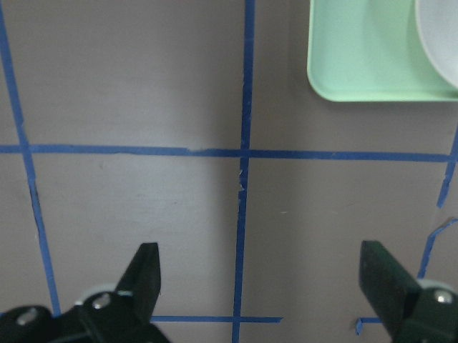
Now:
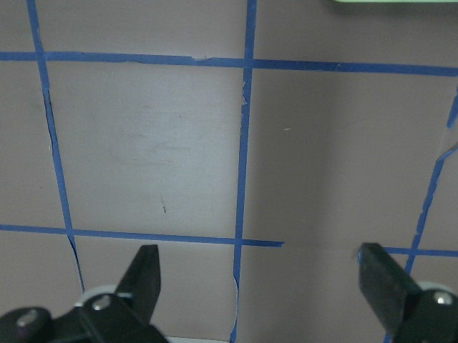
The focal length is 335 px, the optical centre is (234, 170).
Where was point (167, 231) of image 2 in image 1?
[162, 313]
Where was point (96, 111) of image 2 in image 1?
[86, 201]
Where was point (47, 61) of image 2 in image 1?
[33, 154]
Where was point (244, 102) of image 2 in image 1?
[241, 189]
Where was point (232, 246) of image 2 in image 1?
[230, 323]
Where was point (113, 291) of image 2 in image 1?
on the gripper
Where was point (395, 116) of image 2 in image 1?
[389, 198]
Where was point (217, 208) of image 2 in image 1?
[213, 288]
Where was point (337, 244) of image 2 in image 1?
[334, 316]
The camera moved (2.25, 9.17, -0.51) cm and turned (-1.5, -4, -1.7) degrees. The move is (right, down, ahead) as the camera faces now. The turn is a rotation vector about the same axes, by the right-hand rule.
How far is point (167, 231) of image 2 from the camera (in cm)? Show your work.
In image 1: (162, 313)
Lens distortion: small
Without the rotation = (162, 313) rotated by (1.5, 4, 1.7) degrees = (183, 299)
Parallax in y = 299 - 231 = 68 px
Pixels from centre = 299 - 170 = 129 px
Depth = (focal length · move down - pixels from centre · move ahead) / parallax = (335 · 9.17 - 129 · (-0.51)) / 68 = (3071.95 - (-65.79)) / 68 = 3137.74 / 68 = 46.1 cm
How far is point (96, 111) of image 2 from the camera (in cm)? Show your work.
In image 1: (86, 201)
Lens distortion: small
Without the rotation = (86, 201) rotated by (1.5, 4, 1.7) degrees = (113, 188)
Parallax in y = 188 - 111 = 77 px
Pixels from centre = 188 - 170 = 18 px
Depth = (focal length · move down - pixels from centre · move ahead) / parallax = (335 · 9.17 - 18 · (-0.51)) / 77 = (3071.95 - (-9.18)) / 77 = 3081.13 / 77 = 40.0 cm
